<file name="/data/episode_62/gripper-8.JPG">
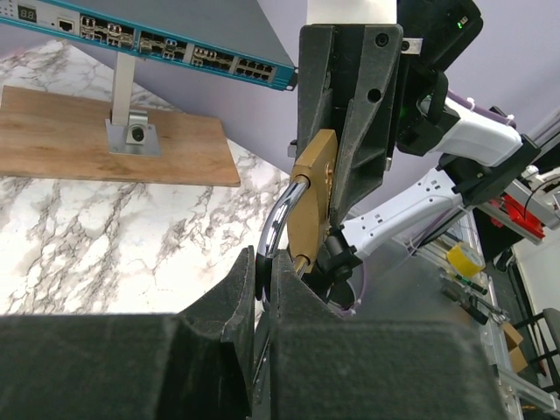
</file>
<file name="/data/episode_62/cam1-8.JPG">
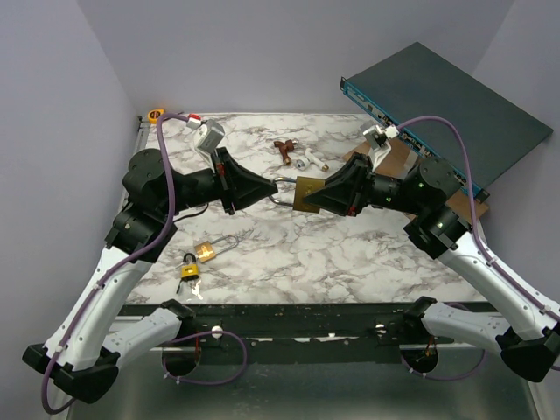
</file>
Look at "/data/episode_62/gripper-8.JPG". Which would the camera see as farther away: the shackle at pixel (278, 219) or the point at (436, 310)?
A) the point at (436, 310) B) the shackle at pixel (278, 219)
A
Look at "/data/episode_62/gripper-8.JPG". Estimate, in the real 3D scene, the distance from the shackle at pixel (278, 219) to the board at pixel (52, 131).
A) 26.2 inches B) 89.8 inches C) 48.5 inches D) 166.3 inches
A
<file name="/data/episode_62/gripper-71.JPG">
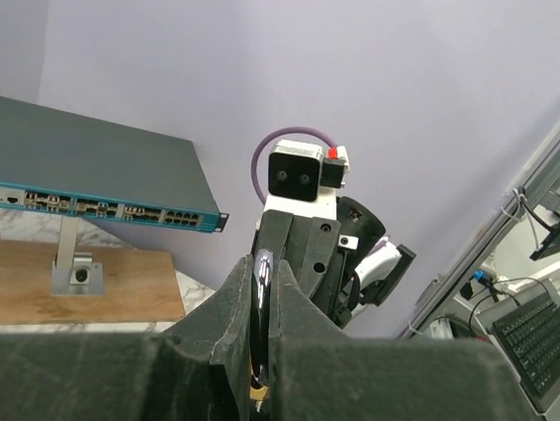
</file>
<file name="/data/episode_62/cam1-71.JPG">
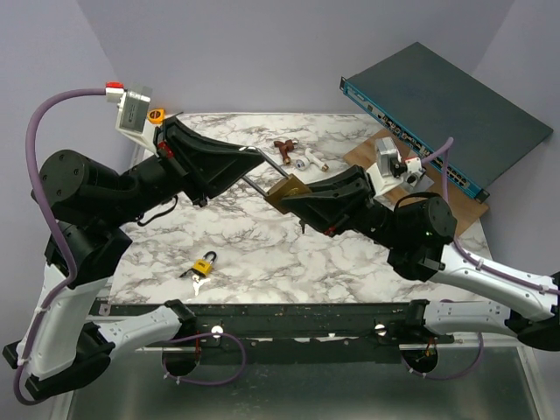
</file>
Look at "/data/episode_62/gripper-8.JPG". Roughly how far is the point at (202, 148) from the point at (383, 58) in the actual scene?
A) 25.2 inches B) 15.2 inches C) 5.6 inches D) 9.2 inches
A
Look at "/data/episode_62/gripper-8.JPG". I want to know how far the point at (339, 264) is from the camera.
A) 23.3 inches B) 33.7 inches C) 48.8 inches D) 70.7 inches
A
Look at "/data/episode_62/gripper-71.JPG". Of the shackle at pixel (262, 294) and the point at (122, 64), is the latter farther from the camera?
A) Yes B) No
A
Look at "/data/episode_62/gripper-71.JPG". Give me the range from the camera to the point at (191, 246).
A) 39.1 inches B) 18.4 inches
A
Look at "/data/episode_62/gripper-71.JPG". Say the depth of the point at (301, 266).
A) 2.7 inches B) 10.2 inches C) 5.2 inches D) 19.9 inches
B
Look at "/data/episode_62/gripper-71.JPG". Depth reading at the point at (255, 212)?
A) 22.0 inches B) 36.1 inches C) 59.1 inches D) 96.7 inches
B
